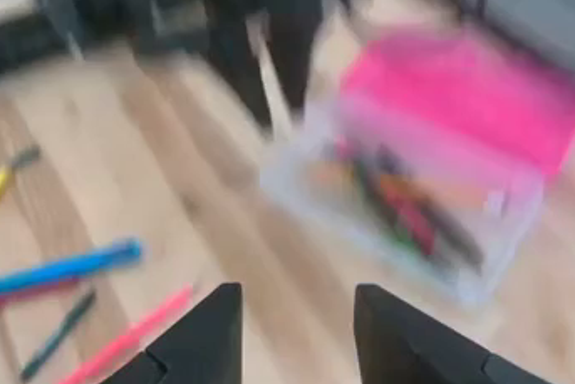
Q: If the photo were rotated a quarter turn counterclockwise, would the dark pen at 76,314 end up nearer the top or bottom?
A: Bottom.
Q: If the long pink pen at 124,339 switched sides relative to the gripper, would it end up on the camera's left?
A: No.
Q: Nudging the long pink pen at 124,339 so it sits nearer the image's vertical centre line means moving it which way, right or left?
A: Right.
